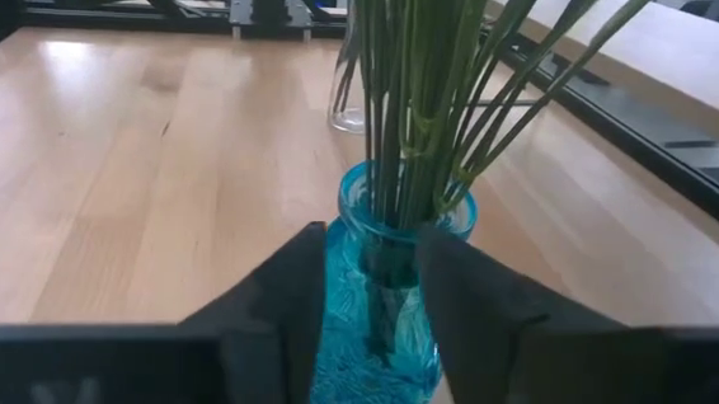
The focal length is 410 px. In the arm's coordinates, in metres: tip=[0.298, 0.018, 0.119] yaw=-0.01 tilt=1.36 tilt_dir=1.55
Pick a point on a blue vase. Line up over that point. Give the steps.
Blue vase: at (379, 366)
Where the gripper would land: (359, 350)
Offset right in the picture ≈ 0.007 m
Offset up in the picture ≈ -0.002 m
Picture right, in the arm's axes = (cos(yaw), sin(yaw)) = (cos(-0.01), sin(-0.01)) = (1.000, -0.010)
Picture up, in the arm's axes = (-sin(yaw), cos(yaw)) = (0.010, 1.000)
Move = offset right × picture right + offset up × picture up = 0.007 × (1.000, -0.010) + (-0.002) × (0.010, 1.000) = (0.007, -0.002) m
Goal = tip + move = (0.298, 0.018) + (0.007, -0.002) = (0.305, 0.016) m
Length of the move = √(0.007² + (-0.002)²) = 0.007 m
Lined up before the move (within 0.02 m)? 0.007 < 0.02, so yes
